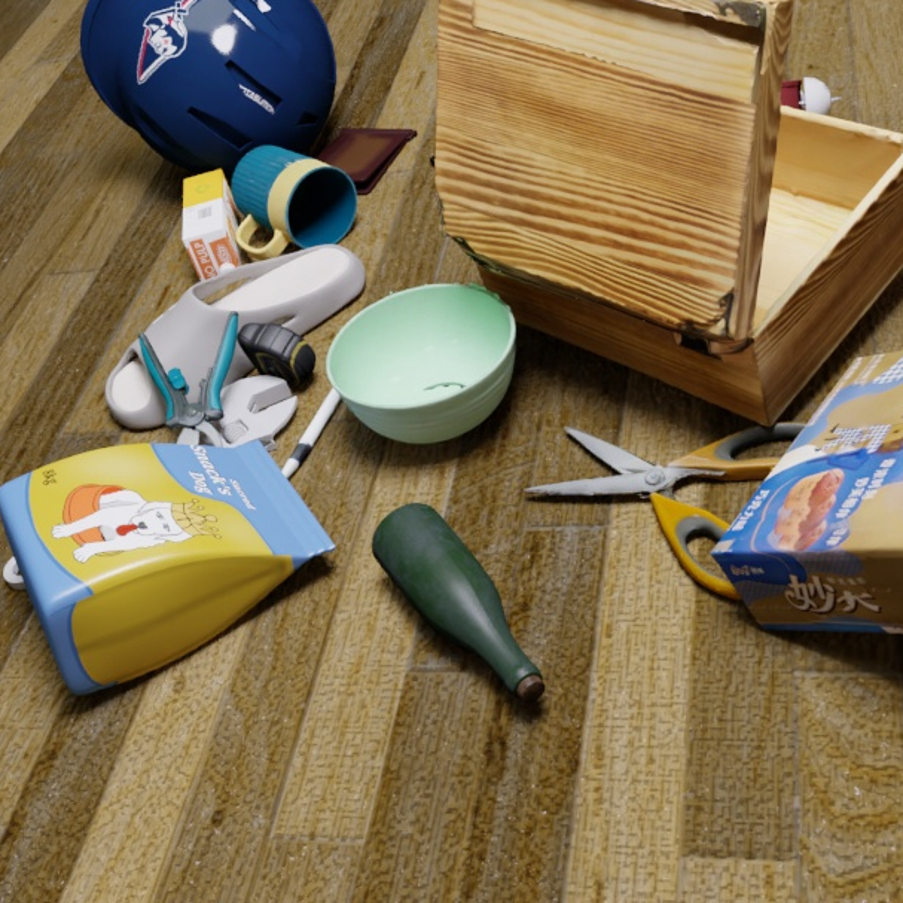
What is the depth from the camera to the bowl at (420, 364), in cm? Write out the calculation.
Edges: (325, 364), (514, 364)
Actual span across the view: about 14.9 cm
Span in the image = 514 - 325 = 189 px
Focal length: about 1370 px
Distance from the camera = focal length * actual span / span in the image = 1370 * 14.9 / 189 = 108.0 cm
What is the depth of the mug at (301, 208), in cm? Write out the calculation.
Edges: (231, 191), (357, 192)
Actual span across the view: about 12.4 cm
Span in the image = sqrt((357 - 231)^2 + (192 - 191)^2) = 126 px
Distance from the camera = focal length * actual span / span in the image = 1370 * 12.4 / 126 = 134.8 cm
